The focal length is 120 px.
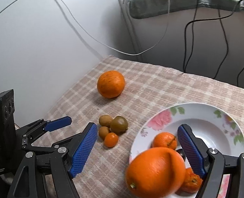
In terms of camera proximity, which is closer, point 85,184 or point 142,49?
point 85,184

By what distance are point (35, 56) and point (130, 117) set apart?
0.350m

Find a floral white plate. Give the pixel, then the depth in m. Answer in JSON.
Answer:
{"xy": [235, 146], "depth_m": 0.116}

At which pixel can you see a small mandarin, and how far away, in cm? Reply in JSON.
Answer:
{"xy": [165, 140], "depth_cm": 16.2}

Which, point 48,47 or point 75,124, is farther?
point 48,47

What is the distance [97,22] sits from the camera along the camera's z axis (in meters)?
0.412

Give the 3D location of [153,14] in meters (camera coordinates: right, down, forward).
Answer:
(0.106, -0.301, 0.362)

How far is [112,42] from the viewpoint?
494mm

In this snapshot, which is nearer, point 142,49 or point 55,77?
point 55,77

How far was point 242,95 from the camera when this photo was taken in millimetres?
178

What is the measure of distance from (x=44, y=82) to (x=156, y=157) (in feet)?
1.348

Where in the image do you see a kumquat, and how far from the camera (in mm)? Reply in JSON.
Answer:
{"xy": [111, 139], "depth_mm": 219}

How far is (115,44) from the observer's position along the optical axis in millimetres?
509

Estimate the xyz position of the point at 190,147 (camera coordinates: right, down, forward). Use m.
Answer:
(0.051, 0.038, 0.079)

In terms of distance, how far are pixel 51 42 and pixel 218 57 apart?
553 mm

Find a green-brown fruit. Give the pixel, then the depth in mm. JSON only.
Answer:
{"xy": [119, 124], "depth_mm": 230}

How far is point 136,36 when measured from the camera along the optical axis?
1.704 feet

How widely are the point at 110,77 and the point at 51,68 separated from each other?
23.4 cm

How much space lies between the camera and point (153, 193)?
94mm

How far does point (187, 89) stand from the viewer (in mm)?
253

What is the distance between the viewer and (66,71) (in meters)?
0.409
